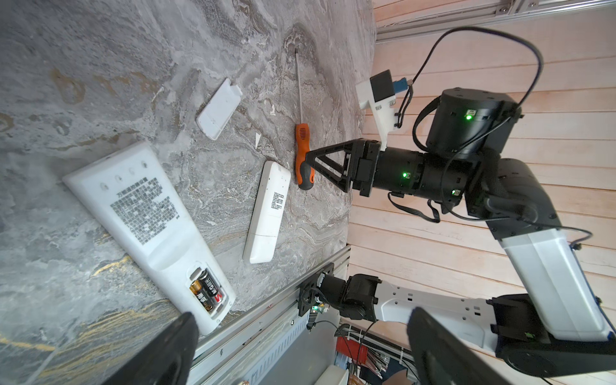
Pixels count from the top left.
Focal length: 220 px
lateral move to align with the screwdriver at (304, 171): right by 1 cm
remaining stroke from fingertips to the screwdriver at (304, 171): 27 cm
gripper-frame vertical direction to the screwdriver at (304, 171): down
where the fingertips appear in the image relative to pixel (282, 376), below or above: above
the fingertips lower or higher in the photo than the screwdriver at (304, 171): lower
